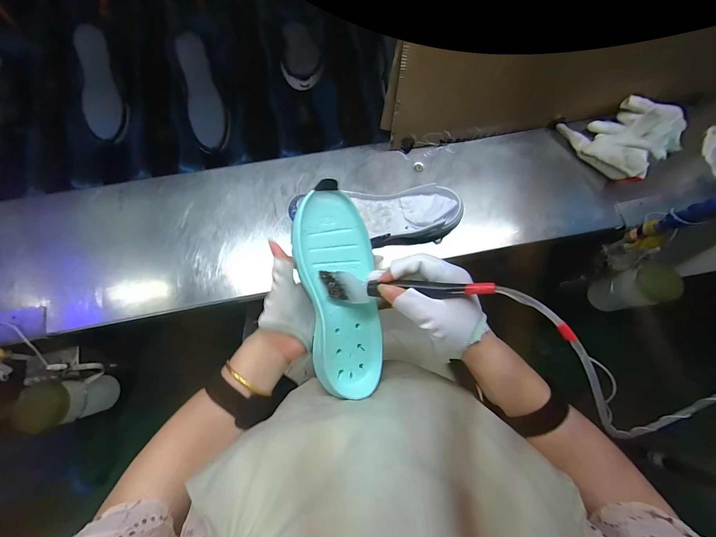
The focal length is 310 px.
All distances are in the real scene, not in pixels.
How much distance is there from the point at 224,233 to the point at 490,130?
0.496 meters

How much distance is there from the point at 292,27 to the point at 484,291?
65.8 centimetres

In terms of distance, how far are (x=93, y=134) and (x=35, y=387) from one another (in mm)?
451

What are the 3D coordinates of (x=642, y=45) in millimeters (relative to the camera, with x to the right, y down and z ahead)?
(441, -345, 476)

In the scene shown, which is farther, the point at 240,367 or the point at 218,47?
the point at 218,47

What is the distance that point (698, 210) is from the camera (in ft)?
1.357

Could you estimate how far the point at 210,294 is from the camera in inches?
19.30

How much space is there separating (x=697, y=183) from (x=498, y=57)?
1.383ft

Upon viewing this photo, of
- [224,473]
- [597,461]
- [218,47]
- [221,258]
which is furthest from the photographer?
[218,47]

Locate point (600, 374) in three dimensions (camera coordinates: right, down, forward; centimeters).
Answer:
(21.5, 9.4, 27.2)

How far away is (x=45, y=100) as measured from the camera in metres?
0.602

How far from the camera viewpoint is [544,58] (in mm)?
525

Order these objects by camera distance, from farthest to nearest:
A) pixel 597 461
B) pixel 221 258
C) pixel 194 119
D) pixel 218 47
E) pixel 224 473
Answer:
pixel 218 47 → pixel 194 119 → pixel 221 258 → pixel 597 461 → pixel 224 473

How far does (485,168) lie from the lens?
0.547m

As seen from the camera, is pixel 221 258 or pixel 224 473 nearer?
pixel 224 473

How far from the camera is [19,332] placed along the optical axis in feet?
1.523

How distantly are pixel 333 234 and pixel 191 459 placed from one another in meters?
0.251

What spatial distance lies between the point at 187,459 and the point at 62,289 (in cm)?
39.5

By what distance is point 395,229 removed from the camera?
0.499 meters

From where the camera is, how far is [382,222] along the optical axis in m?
0.503

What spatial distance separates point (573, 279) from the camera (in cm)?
66.3

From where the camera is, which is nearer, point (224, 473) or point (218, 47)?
point (224, 473)

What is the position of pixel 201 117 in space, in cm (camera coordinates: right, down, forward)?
(-29.4, -28.3, 57.7)
